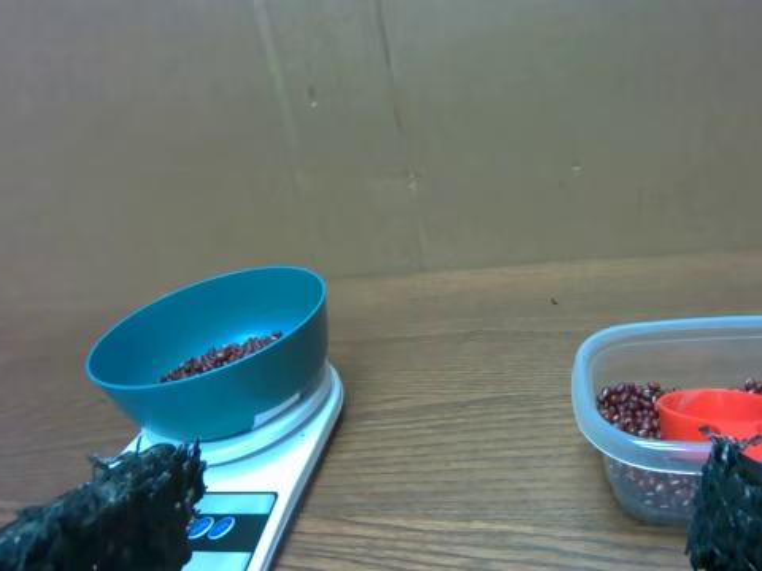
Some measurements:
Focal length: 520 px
### How far should I advance the hand so its fingertips are level with the blue bowl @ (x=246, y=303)?
Approximately 33.0 centimetres.

### What lateral correction lines the TCP up with the blue bowl?
18.3 centimetres left.

### does the gripper need to shift left to line up with the scale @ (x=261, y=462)
Yes or no?
Yes.

### Work out how far the gripper fingertips are from the scoop @ (x=740, y=414).
Approximately 24.7 centimetres.

